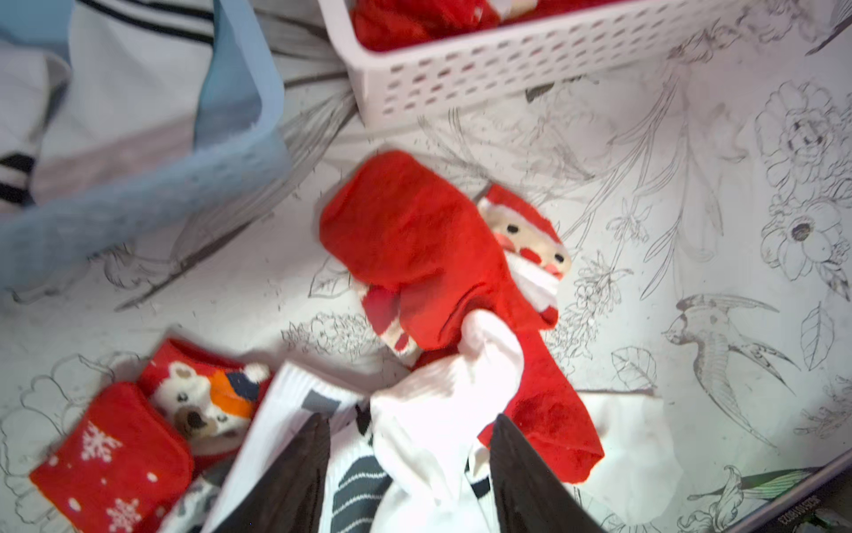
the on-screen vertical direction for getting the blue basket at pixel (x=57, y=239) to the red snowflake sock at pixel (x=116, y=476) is down
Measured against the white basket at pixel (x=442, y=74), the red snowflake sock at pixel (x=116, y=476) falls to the left in the image.
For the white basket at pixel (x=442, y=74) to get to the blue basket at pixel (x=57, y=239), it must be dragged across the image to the left.
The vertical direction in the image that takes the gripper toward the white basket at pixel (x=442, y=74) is up.
